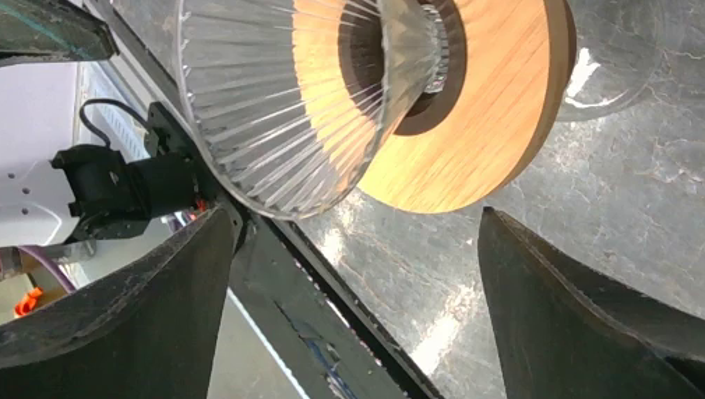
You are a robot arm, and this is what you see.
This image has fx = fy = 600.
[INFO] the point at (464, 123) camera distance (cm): 20
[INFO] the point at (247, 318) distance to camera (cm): 65
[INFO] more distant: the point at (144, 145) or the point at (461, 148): point at (144, 145)
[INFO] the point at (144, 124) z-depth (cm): 70
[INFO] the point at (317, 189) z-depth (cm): 19
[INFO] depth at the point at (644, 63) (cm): 29
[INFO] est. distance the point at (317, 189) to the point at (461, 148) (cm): 5
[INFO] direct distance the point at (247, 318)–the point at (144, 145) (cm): 24
